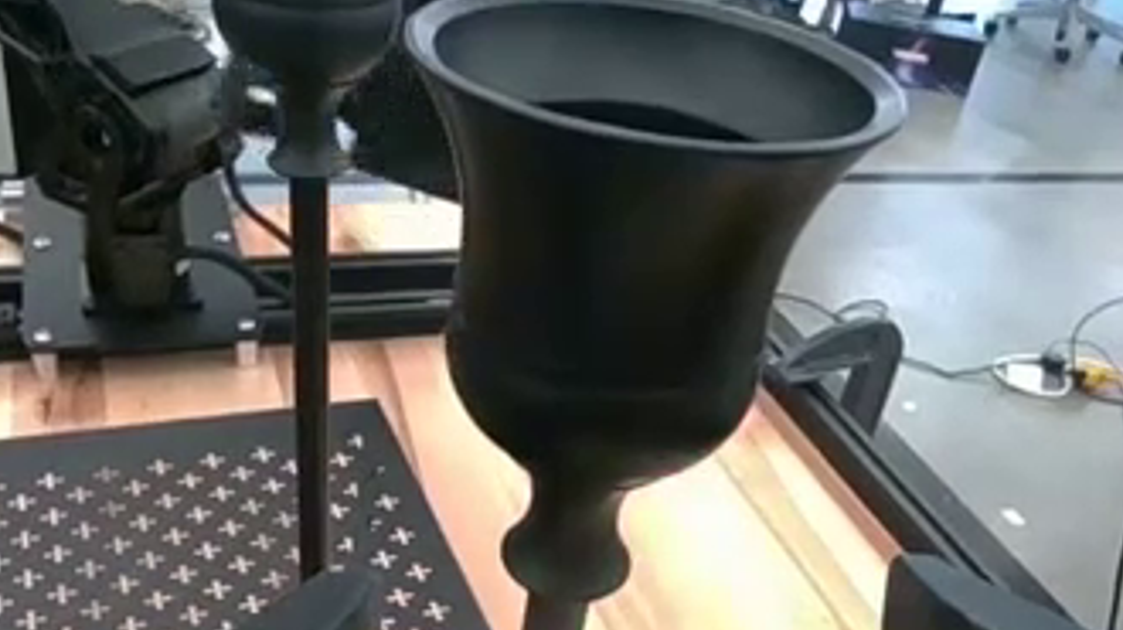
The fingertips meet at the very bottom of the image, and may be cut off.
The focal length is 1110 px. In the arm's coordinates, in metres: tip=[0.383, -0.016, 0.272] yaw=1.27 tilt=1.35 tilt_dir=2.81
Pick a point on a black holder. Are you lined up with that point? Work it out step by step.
Black holder: at (631, 171)
Where the gripper would land, going straight down: (647, 602)
Error right in the image ≈ -0.011 m
Error up in the image ≈ -0.009 m (as if seen from straight overhead; perspective puts the point's pixel above the landing spot)
Image right, in the arm's axes = (cos(yaw), sin(yaw)) = (cos(1.27), sin(1.27)) = (0.296, 0.955)
Image up, in the arm's axes = (-sin(yaw), cos(yaw)) = (-0.955, 0.296)
Move = error right * image right + error up * image up = -0.011 * (0.296, 0.955) + (-0.009) * (-0.955, 0.296) = (0.005, -0.013) m
New position = tip + move = (0.383, -0.016) + (0.005, -0.013) = (0.388, -0.029) m
Length of the move = sqrt(0.005^2 + (-0.013)^2) = 0.014 m
Lined up (within 0.02 m)? 0.014 < 0.02, so yes
